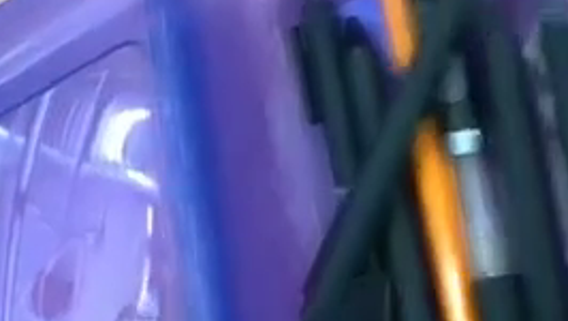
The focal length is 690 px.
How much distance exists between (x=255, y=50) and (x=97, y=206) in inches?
2.93

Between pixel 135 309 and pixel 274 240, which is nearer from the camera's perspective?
pixel 274 240

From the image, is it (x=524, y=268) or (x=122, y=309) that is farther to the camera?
(x=122, y=309)

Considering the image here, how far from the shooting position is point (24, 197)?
0.826 feet

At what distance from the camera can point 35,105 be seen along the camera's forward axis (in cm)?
25.4

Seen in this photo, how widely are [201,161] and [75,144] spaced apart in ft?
0.260

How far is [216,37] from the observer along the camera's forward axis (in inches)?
7.79

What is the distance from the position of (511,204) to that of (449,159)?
0.020 metres

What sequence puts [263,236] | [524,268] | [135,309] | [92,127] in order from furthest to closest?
[92,127]
[135,309]
[263,236]
[524,268]

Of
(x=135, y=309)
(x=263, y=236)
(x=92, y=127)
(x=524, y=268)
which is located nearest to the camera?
(x=524, y=268)

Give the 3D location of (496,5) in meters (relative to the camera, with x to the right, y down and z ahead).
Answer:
(0.052, -0.038, 0.164)

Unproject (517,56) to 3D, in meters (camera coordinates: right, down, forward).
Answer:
(0.055, -0.025, 0.158)

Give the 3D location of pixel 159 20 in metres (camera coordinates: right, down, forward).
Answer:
(-0.030, -0.035, 0.186)

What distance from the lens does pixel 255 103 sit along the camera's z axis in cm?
19.5

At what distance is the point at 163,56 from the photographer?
0.601ft

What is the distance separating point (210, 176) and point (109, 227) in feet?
0.211

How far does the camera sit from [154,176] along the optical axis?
223 millimetres

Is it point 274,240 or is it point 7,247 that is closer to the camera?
point 274,240

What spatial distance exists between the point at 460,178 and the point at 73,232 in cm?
13.3

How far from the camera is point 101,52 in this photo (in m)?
0.233

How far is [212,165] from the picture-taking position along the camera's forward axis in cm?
18.1

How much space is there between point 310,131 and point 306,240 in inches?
1.17

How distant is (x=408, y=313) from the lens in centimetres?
16.0
